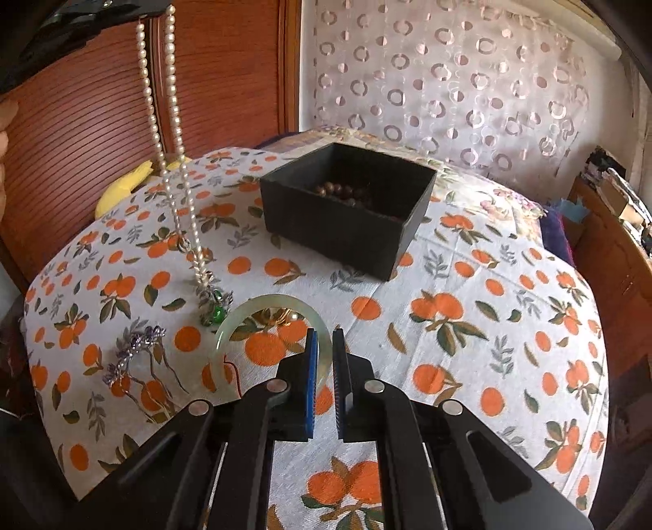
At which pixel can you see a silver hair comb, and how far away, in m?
(135,359), 0.136 m

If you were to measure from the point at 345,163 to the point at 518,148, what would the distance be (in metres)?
1.946

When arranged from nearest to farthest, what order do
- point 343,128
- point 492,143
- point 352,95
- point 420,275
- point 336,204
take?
point 336,204, point 420,275, point 343,128, point 492,143, point 352,95

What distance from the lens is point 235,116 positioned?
35.98 inches

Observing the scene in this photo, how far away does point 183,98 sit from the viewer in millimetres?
643

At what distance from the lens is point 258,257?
0.211 metres

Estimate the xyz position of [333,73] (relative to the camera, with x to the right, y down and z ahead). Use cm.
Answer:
(8.0, -169.5, 161.8)

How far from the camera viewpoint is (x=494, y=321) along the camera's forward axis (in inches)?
6.64

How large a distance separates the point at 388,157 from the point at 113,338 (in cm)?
31.6

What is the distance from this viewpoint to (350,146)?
25.9 cm

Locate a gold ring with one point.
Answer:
(285, 314)

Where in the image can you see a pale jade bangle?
(253, 316)

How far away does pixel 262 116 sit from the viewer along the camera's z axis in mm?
1054

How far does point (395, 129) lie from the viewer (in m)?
1.749

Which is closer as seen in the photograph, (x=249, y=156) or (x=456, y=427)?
(x=456, y=427)

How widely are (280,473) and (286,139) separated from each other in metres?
1.274

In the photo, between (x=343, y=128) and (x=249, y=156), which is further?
(x=343, y=128)

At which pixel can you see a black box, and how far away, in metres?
[346, 210], 0.169 metres

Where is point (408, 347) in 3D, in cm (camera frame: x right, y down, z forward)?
(5.6, 4.8, 15.6)

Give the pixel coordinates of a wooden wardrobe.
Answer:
(82,102)

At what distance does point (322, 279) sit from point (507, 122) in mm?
2034

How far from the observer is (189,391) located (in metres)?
0.128

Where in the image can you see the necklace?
[178, 134]
